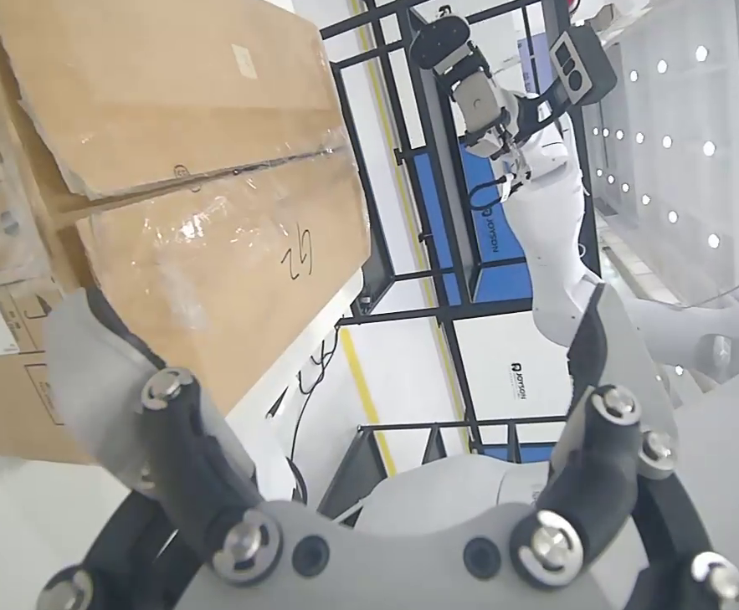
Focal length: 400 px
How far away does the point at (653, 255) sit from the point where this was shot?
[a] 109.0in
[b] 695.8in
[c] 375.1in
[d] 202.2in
d
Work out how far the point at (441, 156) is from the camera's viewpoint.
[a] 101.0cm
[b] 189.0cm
a
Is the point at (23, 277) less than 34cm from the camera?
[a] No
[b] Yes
b
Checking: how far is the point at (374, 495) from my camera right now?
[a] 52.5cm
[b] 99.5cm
a
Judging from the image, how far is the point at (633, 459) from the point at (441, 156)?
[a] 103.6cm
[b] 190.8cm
a
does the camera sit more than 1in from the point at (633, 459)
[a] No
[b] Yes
b
